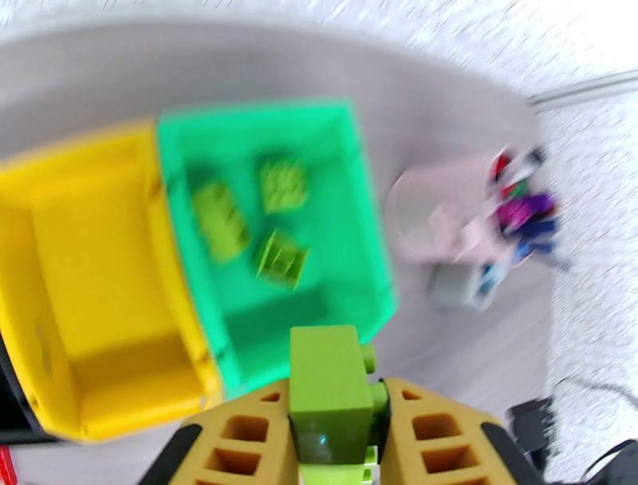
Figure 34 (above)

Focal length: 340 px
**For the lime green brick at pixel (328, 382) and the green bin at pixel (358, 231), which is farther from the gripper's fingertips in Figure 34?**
The green bin

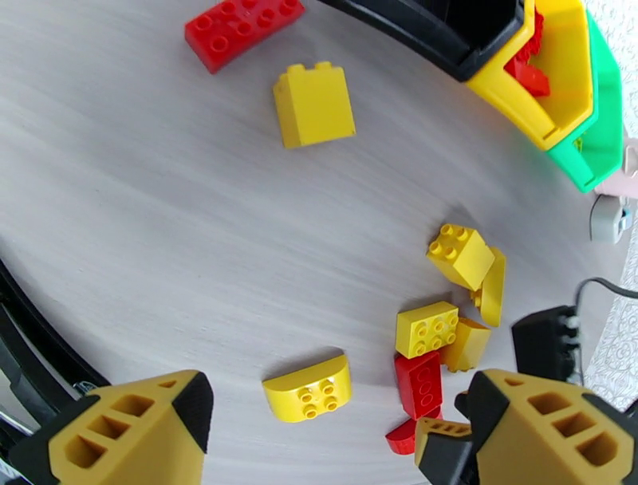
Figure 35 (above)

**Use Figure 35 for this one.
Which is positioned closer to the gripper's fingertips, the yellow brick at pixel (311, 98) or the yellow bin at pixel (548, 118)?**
The yellow brick

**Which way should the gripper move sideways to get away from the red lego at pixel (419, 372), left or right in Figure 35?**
Left

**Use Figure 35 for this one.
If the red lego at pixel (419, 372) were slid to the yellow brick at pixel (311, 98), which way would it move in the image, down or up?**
Up

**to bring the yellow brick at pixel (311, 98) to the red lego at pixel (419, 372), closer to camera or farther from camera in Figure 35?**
Farther

